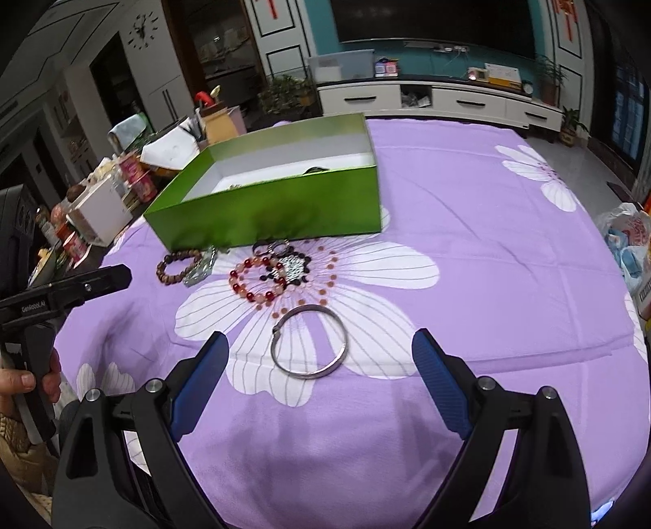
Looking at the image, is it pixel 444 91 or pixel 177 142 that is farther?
pixel 444 91

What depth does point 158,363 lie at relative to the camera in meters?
0.19

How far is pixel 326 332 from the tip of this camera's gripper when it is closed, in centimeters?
5.7

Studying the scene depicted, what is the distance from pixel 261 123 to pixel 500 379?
1981 millimetres

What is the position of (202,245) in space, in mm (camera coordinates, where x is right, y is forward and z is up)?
(-144, 277, 23)

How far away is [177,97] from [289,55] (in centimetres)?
133.7

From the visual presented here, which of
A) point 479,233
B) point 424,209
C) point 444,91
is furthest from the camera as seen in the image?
point 444,91

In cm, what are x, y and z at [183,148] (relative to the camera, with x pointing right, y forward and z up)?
(-32.8, 48.3, 27.6)

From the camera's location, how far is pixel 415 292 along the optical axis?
191 mm

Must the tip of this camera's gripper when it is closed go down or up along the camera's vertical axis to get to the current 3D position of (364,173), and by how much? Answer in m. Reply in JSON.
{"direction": "up", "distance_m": 0.112}

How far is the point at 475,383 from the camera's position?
0.217ft

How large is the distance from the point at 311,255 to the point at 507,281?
18.6 cm

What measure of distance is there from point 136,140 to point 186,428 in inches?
31.43

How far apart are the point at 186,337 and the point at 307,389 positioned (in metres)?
0.13

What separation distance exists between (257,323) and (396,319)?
0.11 m

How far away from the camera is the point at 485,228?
0.723ft

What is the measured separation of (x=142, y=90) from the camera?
1.81 meters

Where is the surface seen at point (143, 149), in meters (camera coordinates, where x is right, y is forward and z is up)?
(-0.448, 0.463, 0.289)

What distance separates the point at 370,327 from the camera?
0.588 feet

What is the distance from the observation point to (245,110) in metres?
3.03

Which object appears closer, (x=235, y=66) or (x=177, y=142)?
(x=177, y=142)

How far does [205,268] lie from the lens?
25.8 centimetres

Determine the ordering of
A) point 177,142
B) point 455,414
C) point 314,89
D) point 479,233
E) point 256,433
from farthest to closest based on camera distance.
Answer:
point 314,89
point 177,142
point 479,233
point 256,433
point 455,414

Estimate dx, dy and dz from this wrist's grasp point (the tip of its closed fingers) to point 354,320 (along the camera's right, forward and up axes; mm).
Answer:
(23, 57, -5)

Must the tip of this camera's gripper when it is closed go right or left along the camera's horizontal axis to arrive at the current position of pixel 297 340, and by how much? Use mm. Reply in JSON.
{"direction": "left", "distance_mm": 20}

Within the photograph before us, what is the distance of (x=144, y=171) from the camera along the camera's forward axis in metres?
0.45

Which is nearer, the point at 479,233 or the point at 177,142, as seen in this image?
the point at 479,233
